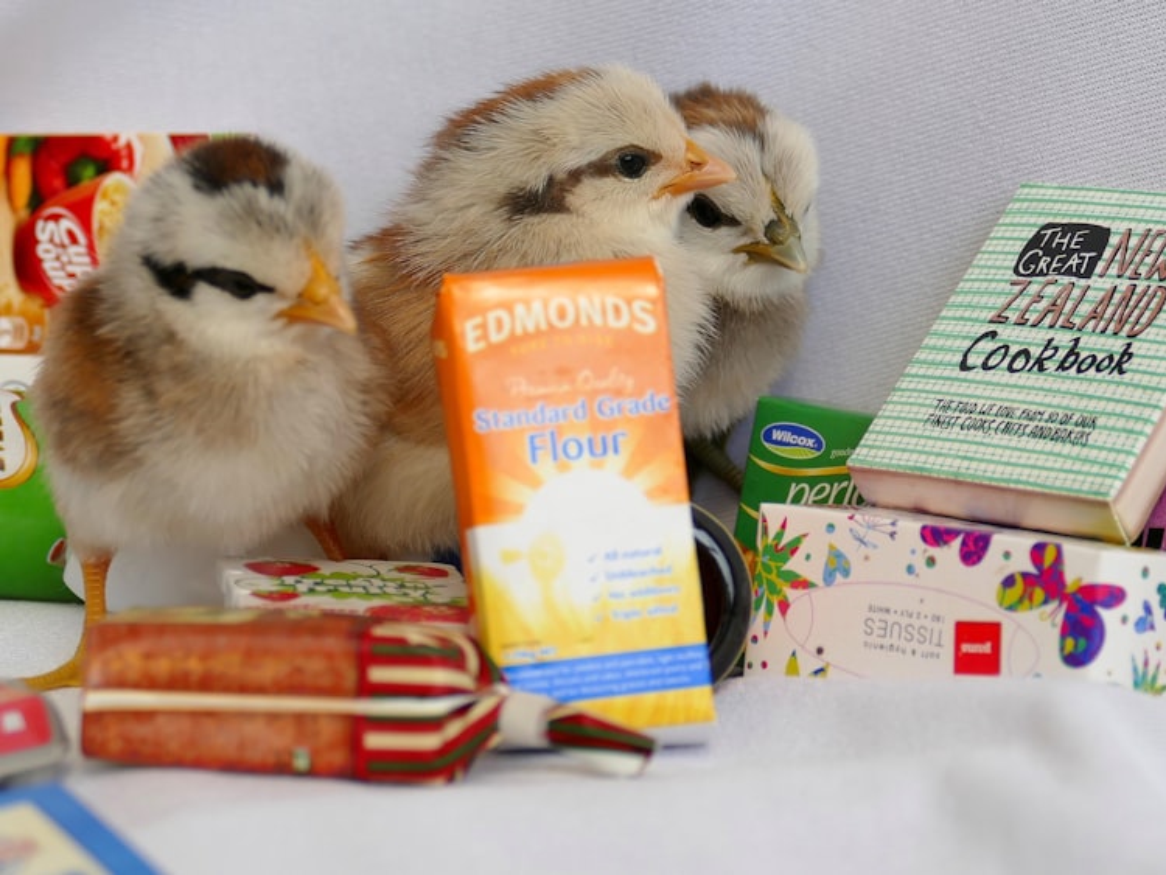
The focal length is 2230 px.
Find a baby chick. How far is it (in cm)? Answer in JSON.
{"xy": [205, 366], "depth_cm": 25.7}
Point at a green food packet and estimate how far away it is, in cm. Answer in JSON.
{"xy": [796, 460], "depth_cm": 30.5}
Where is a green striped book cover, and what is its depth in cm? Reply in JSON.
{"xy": [1076, 358], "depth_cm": 28.1}
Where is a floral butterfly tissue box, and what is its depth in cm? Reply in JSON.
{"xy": [969, 602], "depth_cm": 26.2}
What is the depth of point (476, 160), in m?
0.292
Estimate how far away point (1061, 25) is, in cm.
31.0
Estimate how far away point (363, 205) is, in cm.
33.9
